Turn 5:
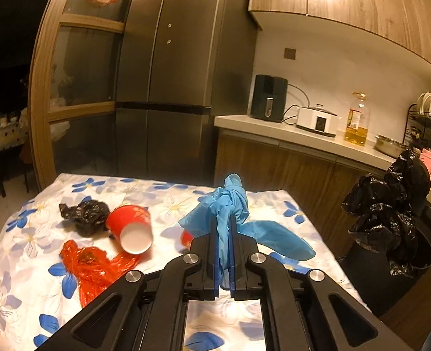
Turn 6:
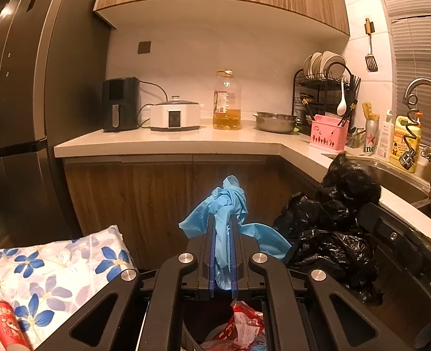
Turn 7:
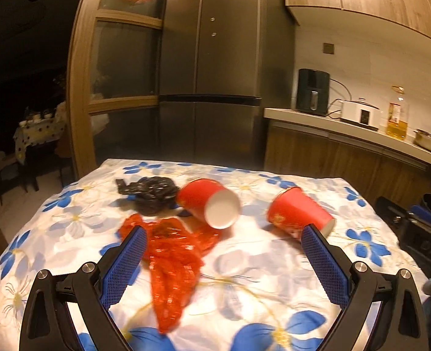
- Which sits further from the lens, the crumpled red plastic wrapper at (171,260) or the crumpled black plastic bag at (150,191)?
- the crumpled black plastic bag
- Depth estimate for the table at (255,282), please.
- 18.3 centimeters
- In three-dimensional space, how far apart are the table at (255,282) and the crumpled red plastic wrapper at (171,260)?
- 9.7 centimeters
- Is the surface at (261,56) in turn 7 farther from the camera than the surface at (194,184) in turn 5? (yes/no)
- no
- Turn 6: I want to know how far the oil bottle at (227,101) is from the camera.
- 96.2 centimeters
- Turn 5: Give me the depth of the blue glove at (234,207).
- 12.2 centimeters
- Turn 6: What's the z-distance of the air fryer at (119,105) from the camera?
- 86.7 centimeters
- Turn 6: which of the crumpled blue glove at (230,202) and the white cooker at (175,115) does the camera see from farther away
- the white cooker
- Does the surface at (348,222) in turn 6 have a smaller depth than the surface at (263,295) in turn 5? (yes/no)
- no
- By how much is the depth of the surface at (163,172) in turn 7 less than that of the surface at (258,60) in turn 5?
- 77.7 centimeters
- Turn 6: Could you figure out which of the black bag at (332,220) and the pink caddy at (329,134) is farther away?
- the pink caddy
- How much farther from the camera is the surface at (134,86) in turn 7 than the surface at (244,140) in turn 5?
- 18.5 centimeters
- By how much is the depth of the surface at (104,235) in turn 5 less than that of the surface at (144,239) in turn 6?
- 52.0 centimeters
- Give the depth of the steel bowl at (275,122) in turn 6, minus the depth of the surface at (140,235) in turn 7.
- 89.8 centimeters
